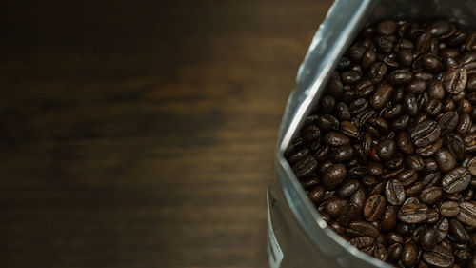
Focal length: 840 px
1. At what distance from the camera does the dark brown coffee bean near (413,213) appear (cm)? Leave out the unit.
33
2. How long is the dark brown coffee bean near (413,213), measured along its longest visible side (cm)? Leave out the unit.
1
